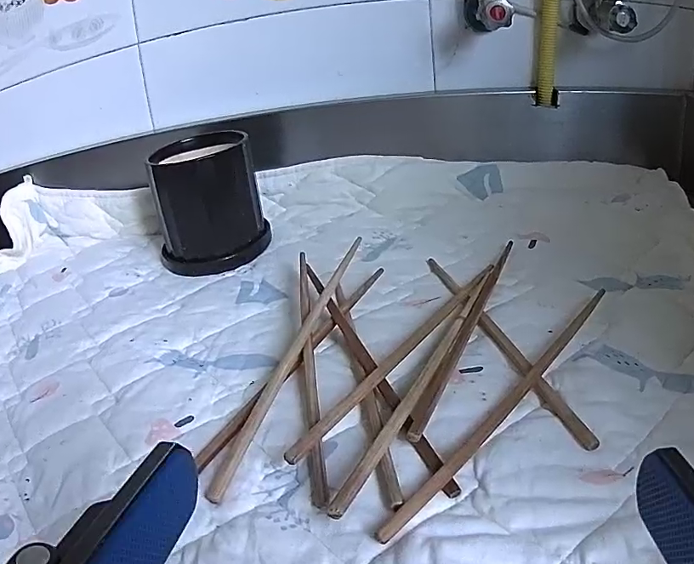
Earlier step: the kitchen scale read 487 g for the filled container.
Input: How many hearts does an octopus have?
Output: An octopus has three hearts.
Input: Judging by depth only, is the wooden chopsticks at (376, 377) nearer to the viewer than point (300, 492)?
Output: no
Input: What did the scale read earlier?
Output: 487 g
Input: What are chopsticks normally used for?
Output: They are normally used for picking up food when eating or cooking.
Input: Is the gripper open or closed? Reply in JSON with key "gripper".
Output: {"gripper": "open"}
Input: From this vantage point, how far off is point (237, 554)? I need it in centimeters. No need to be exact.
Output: 22 centimetres
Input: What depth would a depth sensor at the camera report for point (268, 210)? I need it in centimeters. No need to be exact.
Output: 58 centimetres
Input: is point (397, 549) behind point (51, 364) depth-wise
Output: no
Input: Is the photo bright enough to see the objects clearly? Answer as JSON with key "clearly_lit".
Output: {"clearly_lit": true}
